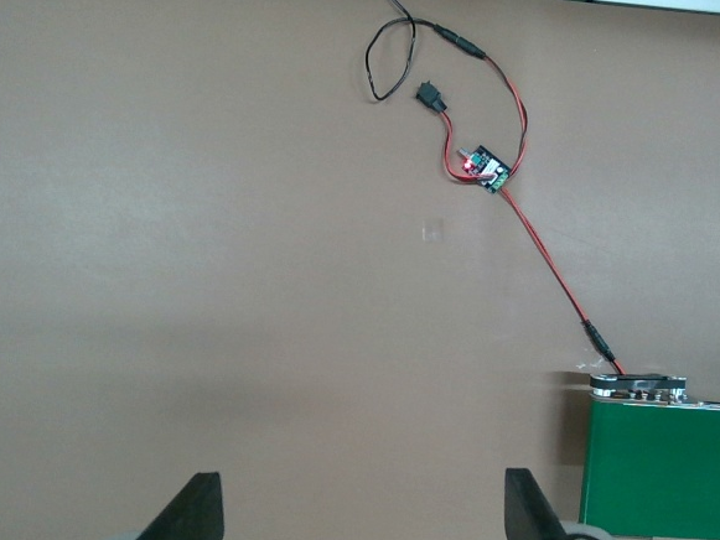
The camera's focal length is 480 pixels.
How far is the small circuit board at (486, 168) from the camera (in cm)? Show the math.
Real size ≈ 6.5 cm
Endpoints: (461, 148), (503, 183)
Size in pixels = √((503 − 461)² + (183 − 148)²) = 55 px
Depth = focal length × real size ÷ size in pixels = 480 × 6.5 ÷ 55 = 56.7 cm
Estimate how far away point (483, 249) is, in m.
0.579
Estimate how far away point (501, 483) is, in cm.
59.8
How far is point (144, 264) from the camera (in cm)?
56.8
